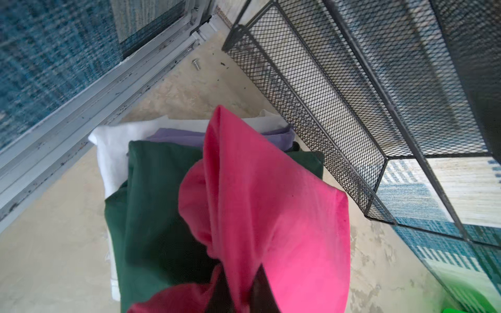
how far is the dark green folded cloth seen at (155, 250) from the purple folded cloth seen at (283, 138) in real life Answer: 19.8 centimeters
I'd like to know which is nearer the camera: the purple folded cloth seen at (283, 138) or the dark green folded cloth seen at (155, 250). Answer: the dark green folded cloth
